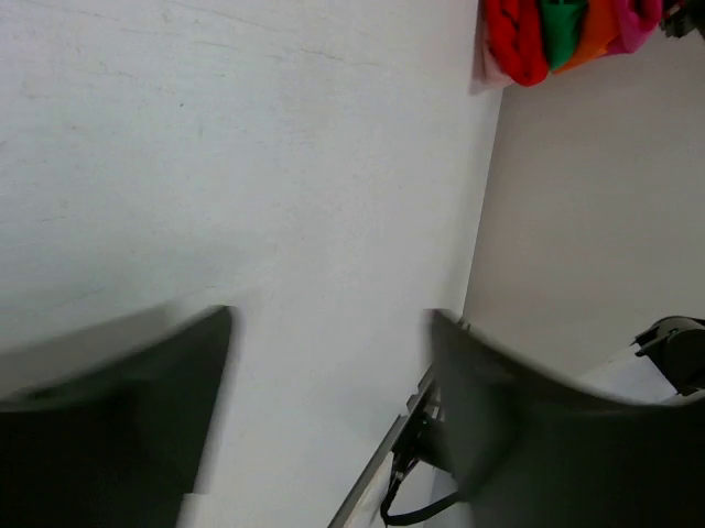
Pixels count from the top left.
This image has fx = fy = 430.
- Depth to pixel (292, 138), please.
A: 20 centimeters
B: 31 centimeters
C: 13 centimeters
- A
- Please tell me whether pixel (236, 187) or pixel (459, 348) is farther from the camera.
A: pixel (236, 187)
B: pixel (459, 348)
- A
- Judge whether pixel (193, 33) lies more than 10 centimeters away from the camera.
A: Yes
B: No
- A
- Farther one, pixel (506, 70) or pixel (242, 145)?
A: pixel (506, 70)
B: pixel (242, 145)
- A
- What's the camera depth reading for pixel (38, 106)?
A: 6 centimeters
B: 2 centimeters
C: 3 centimeters
D: 10 centimeters
- D
- Next, the distance between pixel (236, 187) and pixel (38, 106).
A: 36 centimeters
B: 8 centimeters
C: 13 centimeters
D: 22 centimeters
- B
